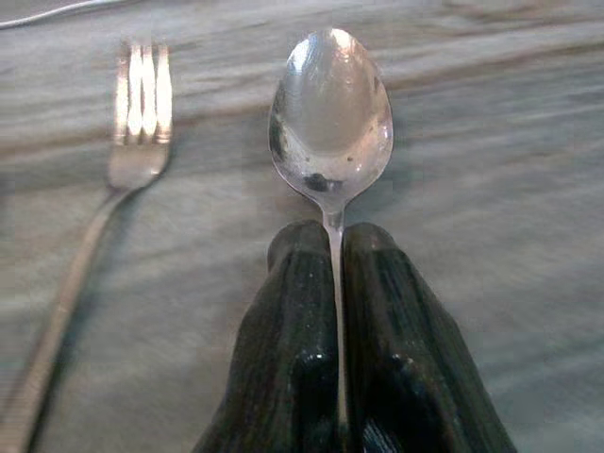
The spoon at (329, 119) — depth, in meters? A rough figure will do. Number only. 0.12
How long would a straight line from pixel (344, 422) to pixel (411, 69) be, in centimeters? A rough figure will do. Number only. 15
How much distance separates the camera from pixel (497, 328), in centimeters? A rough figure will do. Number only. 9
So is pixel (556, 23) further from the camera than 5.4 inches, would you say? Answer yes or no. yes
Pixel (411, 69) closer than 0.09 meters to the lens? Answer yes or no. no
